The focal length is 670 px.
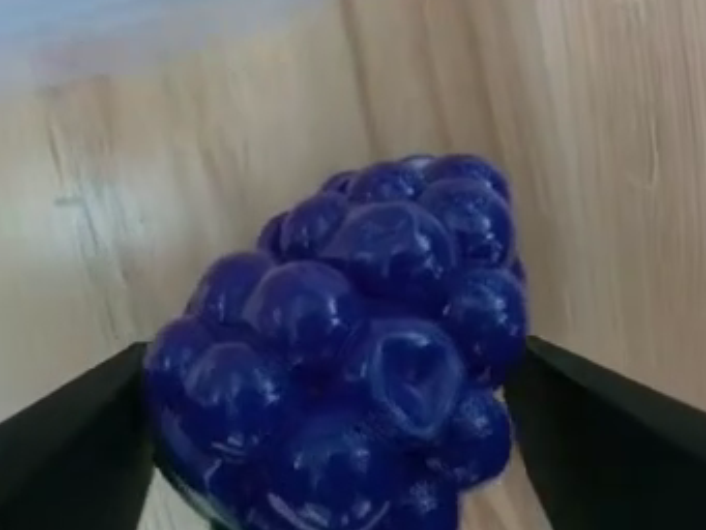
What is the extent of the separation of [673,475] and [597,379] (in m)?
0.02

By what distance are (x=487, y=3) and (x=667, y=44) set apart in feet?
0.11

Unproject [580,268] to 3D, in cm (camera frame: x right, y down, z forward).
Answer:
(4.0, 0.0, 12.6)

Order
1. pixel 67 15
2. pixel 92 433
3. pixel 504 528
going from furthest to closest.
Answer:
pixel 504 528, pixel 67 15, pixel 92 433

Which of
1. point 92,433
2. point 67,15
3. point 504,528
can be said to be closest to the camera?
point 92,433

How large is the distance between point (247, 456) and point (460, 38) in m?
0.08

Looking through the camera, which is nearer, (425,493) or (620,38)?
(425,493)

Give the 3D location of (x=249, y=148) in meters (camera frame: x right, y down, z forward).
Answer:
(-0.018, -0.021, 0.116)

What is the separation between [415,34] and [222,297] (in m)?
0.06

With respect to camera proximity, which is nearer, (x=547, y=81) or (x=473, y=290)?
(x=473, y=290)

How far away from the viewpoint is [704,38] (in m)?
0.12

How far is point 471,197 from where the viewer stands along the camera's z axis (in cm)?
9.1

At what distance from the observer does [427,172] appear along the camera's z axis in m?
0.10

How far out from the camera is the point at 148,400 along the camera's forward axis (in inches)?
3.33

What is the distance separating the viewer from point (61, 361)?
4.54 inches

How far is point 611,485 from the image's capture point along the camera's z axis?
0.269 ft

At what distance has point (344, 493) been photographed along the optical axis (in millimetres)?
72

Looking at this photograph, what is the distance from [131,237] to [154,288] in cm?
1.0

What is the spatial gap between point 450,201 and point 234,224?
0.141 feet

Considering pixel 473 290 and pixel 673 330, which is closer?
pixel 473 290

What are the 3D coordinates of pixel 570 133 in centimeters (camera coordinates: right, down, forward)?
(3.8, -2.3, 12.4)

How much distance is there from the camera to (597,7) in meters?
0.12

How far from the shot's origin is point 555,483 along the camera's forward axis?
0.09 m
